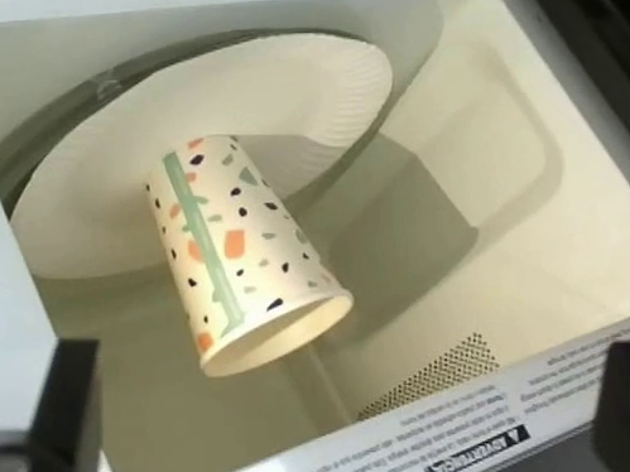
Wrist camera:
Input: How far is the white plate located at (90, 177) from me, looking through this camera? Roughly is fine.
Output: About 47 cm.
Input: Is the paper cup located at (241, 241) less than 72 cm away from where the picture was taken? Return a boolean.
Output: True
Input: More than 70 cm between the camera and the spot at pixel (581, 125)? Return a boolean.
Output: False
